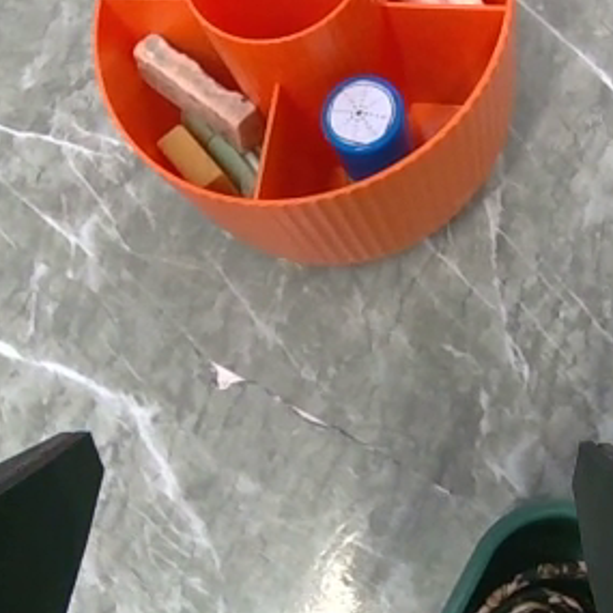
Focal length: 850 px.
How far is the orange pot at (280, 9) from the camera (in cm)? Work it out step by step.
Real size: about 14.4 cm
Opposite edges: (116, 120), (513, 15)
Apparent size = sqrt((513 - 116)^2 + (120 - 15)^2) = 411 px
Depth = focal length * real size / apparent size = 850 * 14.4 / 411 = 29.8 cm
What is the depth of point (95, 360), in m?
0.376
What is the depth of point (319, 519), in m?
0.352
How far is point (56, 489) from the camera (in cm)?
13.1
